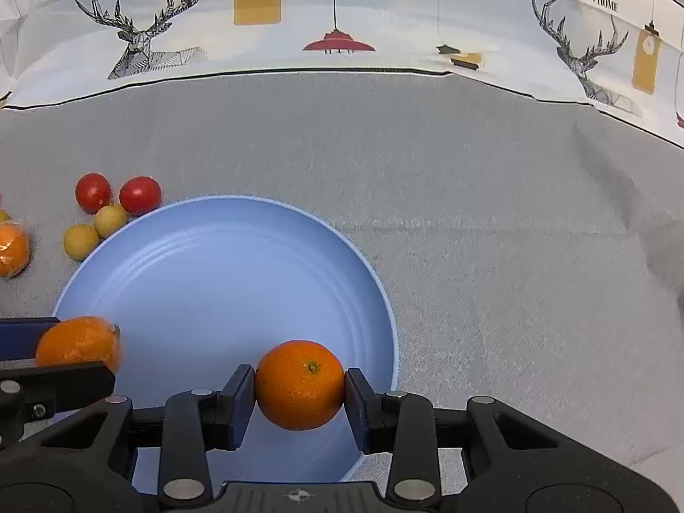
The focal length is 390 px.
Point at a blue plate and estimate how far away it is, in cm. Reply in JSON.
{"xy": [203, 284], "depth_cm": 24.4}
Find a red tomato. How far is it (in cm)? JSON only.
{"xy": [139, 196], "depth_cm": 26.9}
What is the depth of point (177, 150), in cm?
31.7
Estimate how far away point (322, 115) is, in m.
0.333
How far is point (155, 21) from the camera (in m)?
0.425
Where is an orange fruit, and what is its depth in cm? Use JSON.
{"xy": [299, 380], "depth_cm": 13.9}
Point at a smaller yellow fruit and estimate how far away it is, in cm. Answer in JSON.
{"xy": [110, 217], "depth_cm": 26.1}
